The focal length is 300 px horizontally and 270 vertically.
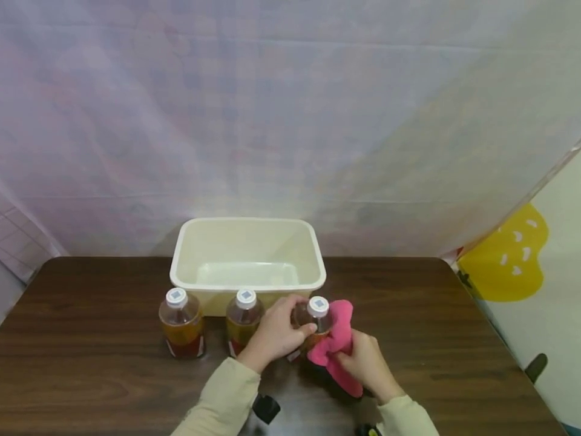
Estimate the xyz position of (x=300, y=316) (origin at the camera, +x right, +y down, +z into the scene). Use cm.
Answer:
(1.5, 17.3, 47.3)

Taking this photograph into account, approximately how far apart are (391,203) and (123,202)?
1.734 feet

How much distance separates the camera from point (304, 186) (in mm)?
555

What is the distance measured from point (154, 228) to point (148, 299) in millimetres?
169

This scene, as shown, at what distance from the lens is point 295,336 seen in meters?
0.41

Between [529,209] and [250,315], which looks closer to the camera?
[250,315]

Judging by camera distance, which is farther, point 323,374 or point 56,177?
point 323,374

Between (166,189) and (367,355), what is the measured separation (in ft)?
1.49

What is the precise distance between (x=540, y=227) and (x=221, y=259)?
64.0 cm

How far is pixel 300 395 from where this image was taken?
51.0 cm

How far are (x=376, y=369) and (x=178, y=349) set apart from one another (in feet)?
1.07

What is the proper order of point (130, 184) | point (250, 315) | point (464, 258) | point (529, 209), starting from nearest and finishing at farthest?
1. point (250, 315)
2. point (130, 184)
3. point (529, 209)
4. point (464, 258)

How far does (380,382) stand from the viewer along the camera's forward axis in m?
0.42

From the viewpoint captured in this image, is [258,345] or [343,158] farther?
[343,158]

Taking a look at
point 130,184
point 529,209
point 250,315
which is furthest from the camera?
point 529,209

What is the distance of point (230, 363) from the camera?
1.254 ft

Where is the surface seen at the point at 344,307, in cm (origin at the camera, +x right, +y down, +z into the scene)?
(8.5, 15.7, 47.9)

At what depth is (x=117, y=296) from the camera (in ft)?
1.98

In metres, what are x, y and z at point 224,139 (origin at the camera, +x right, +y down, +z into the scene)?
(-0.104, -0.137, 0.461)

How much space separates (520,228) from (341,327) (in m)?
0.46

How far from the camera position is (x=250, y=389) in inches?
14.22

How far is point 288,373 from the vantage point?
0.54 m

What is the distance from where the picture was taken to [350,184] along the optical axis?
1.828ft
